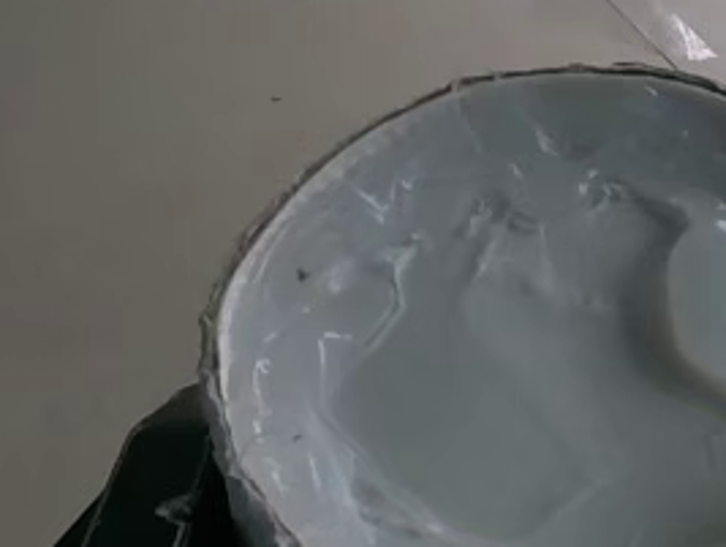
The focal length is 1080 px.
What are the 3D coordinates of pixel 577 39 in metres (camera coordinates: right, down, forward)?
(0.080, -0.087, 0.391)

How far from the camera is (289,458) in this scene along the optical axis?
6.8 centimetres

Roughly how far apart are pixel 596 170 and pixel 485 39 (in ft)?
1.087

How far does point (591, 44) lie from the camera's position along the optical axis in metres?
0.388

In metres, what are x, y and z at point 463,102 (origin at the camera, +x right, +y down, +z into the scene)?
(0.008, -0.013, 0.083)

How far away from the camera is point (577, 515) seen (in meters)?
0.065

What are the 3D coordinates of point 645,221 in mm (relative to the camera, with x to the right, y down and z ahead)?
(20, -4, 76)

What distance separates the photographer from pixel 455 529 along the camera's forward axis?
0.214 feet

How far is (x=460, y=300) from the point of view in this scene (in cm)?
7.5

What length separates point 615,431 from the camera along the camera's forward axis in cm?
6.8

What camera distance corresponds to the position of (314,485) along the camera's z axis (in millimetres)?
67

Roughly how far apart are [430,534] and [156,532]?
17 millimetres

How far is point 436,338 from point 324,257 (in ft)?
0.033

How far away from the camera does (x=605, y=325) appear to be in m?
0.072

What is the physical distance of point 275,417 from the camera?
0.070m

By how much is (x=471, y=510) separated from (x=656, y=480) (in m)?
0.012

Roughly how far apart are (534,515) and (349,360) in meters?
0.016

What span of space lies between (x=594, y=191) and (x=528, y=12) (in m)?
0.347
